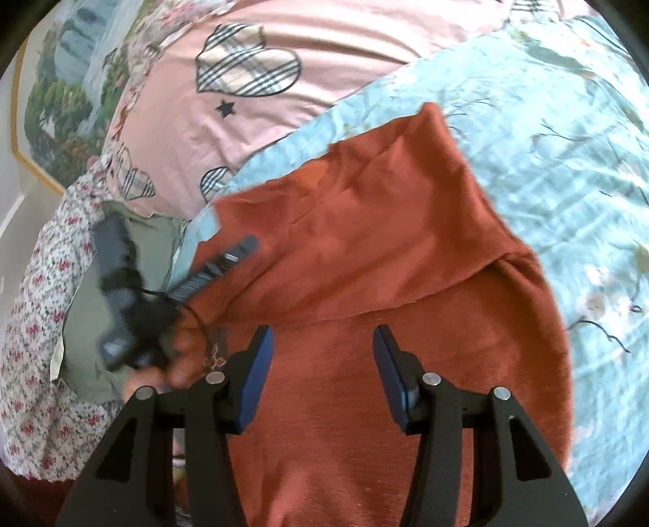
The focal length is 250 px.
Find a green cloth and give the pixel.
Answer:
(89,316)

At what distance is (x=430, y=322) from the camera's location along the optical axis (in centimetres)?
16.3

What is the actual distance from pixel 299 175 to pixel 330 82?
0.193 m

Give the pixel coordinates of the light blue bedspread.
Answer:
[547, 142]

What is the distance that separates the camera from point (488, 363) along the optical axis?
0.118 metres

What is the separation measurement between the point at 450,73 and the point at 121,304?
1.542ft

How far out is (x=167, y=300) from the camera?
14.1 cm

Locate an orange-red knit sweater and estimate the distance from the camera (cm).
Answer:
[385,243], 23.0 cm

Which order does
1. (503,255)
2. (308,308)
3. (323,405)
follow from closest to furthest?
(503,255), (323,405), (308,308)

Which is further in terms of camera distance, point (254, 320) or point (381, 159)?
point (254, 320)

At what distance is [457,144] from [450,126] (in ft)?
0.095

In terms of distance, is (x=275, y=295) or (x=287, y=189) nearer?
(x=275, y=295)

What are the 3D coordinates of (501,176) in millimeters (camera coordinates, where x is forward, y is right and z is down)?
(170, 160, -80)

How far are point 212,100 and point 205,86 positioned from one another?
0.035m

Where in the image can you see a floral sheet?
(32, 304)

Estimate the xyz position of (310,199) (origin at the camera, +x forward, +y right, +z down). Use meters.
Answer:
(0.337, -0.017, -0.094)

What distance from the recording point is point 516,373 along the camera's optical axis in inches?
3.98

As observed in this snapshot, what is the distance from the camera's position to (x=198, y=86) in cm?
34.4

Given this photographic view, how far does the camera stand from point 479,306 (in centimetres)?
14.0

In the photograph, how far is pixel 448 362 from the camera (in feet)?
0.454

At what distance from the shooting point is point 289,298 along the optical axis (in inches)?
11.26
